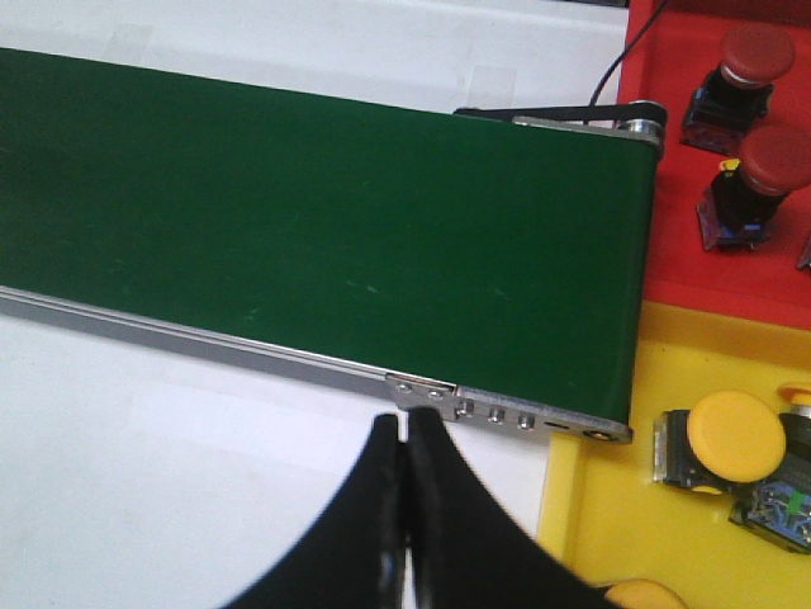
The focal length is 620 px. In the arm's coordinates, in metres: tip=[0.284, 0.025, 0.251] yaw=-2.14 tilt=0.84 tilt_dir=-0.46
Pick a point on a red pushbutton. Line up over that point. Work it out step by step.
Red pushbutton: at (776, 151)
Where the gripper would land: (465, 541)
Gap right in the picture ≈ 0.163 m
Gap up in the picture ≈ 0.167 m
Picture right, in the arm's axes = (cos(yaw), sin(yaw)) = (cos(-2.14), sin(-2.14)) = (-0.539, -0.842)
Picture up, in the arm's axes = (-sin(yaw), cos(yaw)) = (0.842, -0.539)
Move = gap right * picture right + gap up * picture up = 0.163 * (-0.539, -0.842) + 0.167 * (0.842, -0.539) = (0.053, -0.227) m
New position = tip + move = (0.284, 0.025) + (0.053, -0.227) = (0.337, -0.202) m
Length of the move = sqrt(0.053^2 + (-0.227)^2) = 0.233 m
Lined up before moving (within 0.02 m)? 0.233 >= 0.02, so no
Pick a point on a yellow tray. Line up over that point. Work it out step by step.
Yellow tray: at (615, 525)
Where the gripper would land: (465, 541)
Gap right in the picture ≈ 0.073 m
Gap up in the picture ≈ 0.011 m
Picture right, in the arm's axes = (cos(yaw), sin(yaw)) = (cos(-2.14), sin(-2.14)) = (-0.539, -0.842)
Picture up, in the arm's axes = (-sin(yaw), cos(yaw)) = (0.842, -0.539)
Move = gap right * picture right + gap up * picture up = 0.073 * (-0.539, -0.842) + 0.011 * (0.842, -0.539) = (-0.030, -0.067) m
New position = tip + move = (0.284, 0.025) + (-0.030, -0.067) = (0.254, -0.042) m
Length of the move = sqrt((-0.030)^2 + (-0.067)^2) = 0.073 m
Lined up before moving (within 0.02 m)? 0.073 >= 0.02, so no
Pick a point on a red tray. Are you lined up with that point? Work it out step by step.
Red tray: at (762, 286)
Where the gripper would land: (465, 541)
Gap right in the picture ≈ 0.177 m
Gap up in the picture ≈ 0.136 m
Picture right, in the arm's axes = (cos(yaw), sin(yaw)) = (cos(-2.14), sin(-2.14)) = (-0.539, -0.842)
Picture up, in the arm's axes = (-sin(yaw), cos(yaw)) = (0.842, -0.539)
Move = gap right * picture right + gap up * picture up = 0.177 * (-0.539, -0.842) + 0.136 * (0.842, -0.539) = (0.019, -0.222) m
New position = tip + move = (0.284, 0.025) + (0.019, -0.222) = (0.303, -0.197) m
Length of the move = sqrt(0.019^2 + (-0.222)^2) = 0.223 m
Lined up (within 0.02 m)? 0.223 >= 0.02, so no
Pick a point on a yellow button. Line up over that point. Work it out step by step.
Yellow button: at (736, 437)
Where the gripper would land: (465, 541)
Gap right in the picture ≈ 0.114 m
Gap up in the picture ≈ 0.035 m
Picture right, in the arm's axes = (cos(yaw), sin(yaw)) = (cos(-2.14), sin(-2.14)) = (-0.539, -0.842)
Picture up, in the arm's axes = (-sin(yaw), cos(yaw)) = (0.842, -0.539)
Move = gap right * picture right + gap up * picture up = 0.114 * (-0.539, -0.842) + 0.035 * (0.842, -0.539) = (-0.032, -0.115) m
New position = tip + move = (0.284, 0.025) + (-0.032, -0.115) = (0.252, -0.090) m
Length of the move = sqrt((-0.032)^2 + (-0.115)^2) = 0.119 m
Lined up before moving (within 0.02 m)? 0.119 >= 0.02, so no
